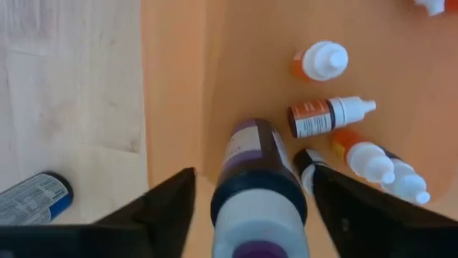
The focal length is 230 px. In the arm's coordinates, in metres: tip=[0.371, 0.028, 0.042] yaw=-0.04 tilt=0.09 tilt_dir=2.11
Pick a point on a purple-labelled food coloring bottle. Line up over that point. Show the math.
Purple-labelled food coloring bottle: at (257, 188)
Spot straight below the gripper: (252, 171)
Gap right in the image ≈ 0.001 m
Gap up in the image ≈ 0.009 m (as if seen from straight overhead; perspective puts the point's pixel below the landing spot)
Image right, in the arm's axes = (cos(yaw), sin(yaw)) = (cos(-0.04), sin(-0.04)) = (0.999, -0.040)
Image up, in the arm's axes = (-sin(yaw), cos(yaw)) = (0.040, 0.999)
Move = gap right * image right + gap up * image up = 0.001 * (0.999, -0.040) + 0.009 * (0.040, 0.999) = (0.001, 0.009) m
Target = tip + move = (0.371, 0.028) + (0.001, 0.009) = (0.372, 0.037) m
Distance to move = sqrt(0.001^2 + 0.009^2) = 0.009 m
Lined up before moving (within 0.02 m)? 0.009 < 0.02, so yes
